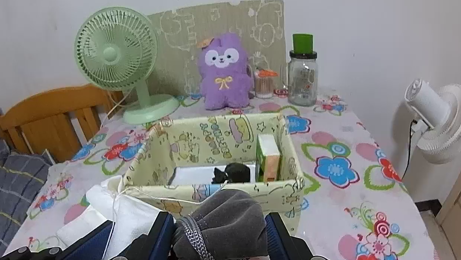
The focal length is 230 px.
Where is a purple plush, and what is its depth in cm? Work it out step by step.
Position in the image: (225, 72)
Endpoints: (199, 73), (247, 70)
Apparent size = √((247 − 199)² + (73 − 70)²) = 48 px
Physical size ≈ 12.8 cm
Distance from the camera = focal length × physical size / apparent size = 230 × 12.8 / 48 = 61.3 cm
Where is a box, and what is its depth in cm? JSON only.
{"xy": [220, 131], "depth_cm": 34.6}
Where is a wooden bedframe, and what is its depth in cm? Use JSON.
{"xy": [48, 117], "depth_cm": 79.5}
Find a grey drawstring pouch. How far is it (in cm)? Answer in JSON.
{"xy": [227, 225], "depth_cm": 10.9}
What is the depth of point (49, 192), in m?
0.40
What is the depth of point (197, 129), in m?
0.35
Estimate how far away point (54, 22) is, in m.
0.57
